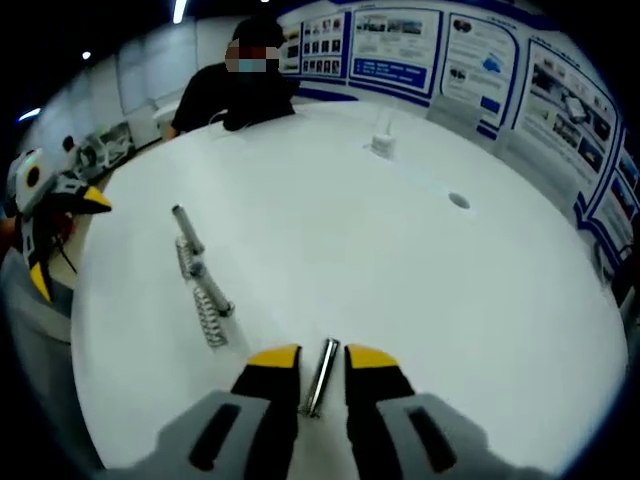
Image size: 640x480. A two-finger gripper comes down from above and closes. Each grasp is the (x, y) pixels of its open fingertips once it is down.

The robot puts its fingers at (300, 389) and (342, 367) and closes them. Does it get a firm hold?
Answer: No

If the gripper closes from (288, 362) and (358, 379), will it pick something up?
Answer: Yes

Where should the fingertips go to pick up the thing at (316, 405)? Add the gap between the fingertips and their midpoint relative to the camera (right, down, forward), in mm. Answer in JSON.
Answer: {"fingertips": [[298, 372], [345, 384]], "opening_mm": 34, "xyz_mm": [-1, 90, 124]}

